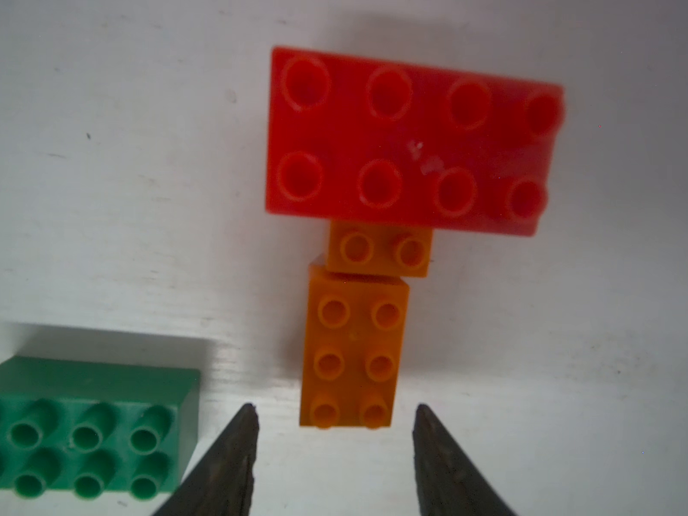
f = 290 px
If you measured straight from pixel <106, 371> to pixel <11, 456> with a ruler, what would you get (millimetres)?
30
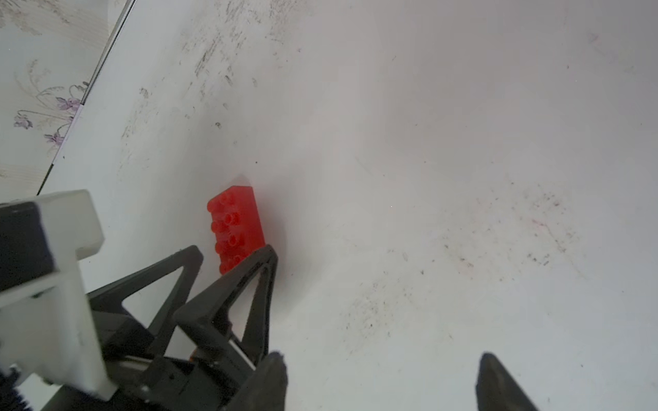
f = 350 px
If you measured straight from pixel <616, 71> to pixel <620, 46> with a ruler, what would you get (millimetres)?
12
